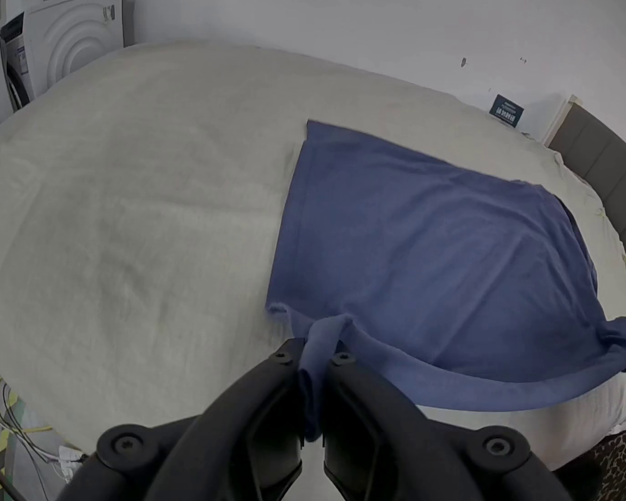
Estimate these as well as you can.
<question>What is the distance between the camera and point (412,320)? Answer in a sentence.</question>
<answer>I'd say 22.9 centimetres.</answer>
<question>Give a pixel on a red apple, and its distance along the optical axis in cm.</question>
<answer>I can't answer that: there isn't a red apple in the photo.</answer>
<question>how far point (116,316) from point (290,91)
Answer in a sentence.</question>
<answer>That's roughly 52.1 centimetres.</answer>
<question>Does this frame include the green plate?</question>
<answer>no</answer>
